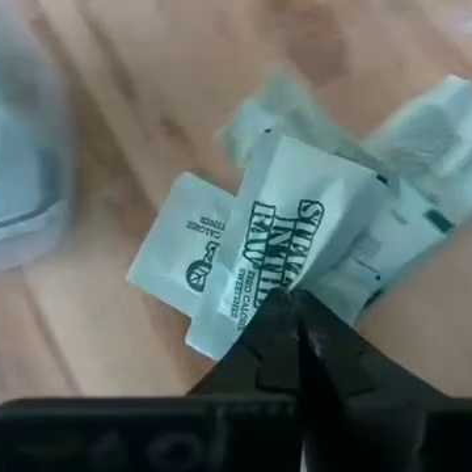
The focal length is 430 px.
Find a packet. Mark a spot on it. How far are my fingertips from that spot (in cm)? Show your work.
Where the fingertips would meet: pixel (297, 314), depth ≈ 11.0 cm
Packet: pixel (173, 260), depth ≈ 11.7 cm
Ahead = object depth − fingertip depth = 11.7 − 11.0 = 0.7 cm
Right of the fingertips ≈ -3.3 cm
Down from the fingertips ≈ -1.3 cm
Total distance = √(ahead² + right² + down²) = √(0.7² + (-3.3)² + (-1.3)²) = 3.6 cm
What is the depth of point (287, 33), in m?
0.127
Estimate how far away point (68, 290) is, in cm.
12.4
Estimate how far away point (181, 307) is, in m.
0.116
